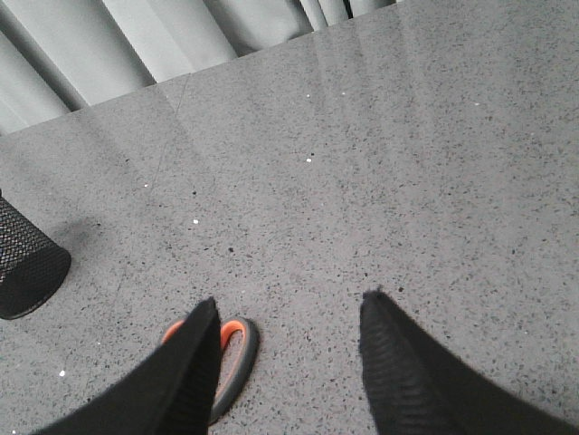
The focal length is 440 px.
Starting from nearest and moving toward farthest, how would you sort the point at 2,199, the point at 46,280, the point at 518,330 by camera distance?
the point at 518,330
the point at 2,199
the point at 46,280

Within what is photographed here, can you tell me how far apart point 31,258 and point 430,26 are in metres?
0.464

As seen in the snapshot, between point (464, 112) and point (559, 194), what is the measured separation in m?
0.115

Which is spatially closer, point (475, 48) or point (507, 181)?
point (507, 181)

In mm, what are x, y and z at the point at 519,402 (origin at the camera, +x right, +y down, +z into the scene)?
(34, 29, 66)

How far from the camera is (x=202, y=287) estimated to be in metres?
0.352

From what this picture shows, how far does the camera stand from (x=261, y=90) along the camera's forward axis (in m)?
0.532

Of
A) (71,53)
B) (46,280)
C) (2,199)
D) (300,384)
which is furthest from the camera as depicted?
(71,53)

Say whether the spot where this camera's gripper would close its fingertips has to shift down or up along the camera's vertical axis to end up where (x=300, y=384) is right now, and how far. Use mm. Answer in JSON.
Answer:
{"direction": "down", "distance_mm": 75}

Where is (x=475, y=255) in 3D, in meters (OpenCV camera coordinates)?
(0.117, 0.030, 0.286)

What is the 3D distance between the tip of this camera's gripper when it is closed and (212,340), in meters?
0.028

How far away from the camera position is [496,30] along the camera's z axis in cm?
44.3

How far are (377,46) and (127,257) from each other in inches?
13.76

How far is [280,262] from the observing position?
13.40 inches

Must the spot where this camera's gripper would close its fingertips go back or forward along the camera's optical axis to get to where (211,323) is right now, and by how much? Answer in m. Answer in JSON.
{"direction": "back", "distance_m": 0.020}

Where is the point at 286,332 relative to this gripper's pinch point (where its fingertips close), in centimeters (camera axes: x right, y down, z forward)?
(-0.5, 5.1, 18.0)

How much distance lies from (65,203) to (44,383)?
0.234 metres

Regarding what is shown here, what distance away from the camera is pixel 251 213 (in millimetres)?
390

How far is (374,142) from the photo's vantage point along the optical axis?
395 millimetres

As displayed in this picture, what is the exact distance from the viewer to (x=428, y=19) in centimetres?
50.4

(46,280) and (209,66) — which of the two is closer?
(46,280)

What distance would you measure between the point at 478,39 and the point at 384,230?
0.813 feet

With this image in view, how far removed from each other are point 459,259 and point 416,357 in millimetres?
225

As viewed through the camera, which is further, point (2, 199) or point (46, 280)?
point (46, 280)

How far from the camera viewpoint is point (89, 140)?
1.985ft

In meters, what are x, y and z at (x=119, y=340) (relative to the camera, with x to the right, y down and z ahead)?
(-0.134, 0.102, 0.345)

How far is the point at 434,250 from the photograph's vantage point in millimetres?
299
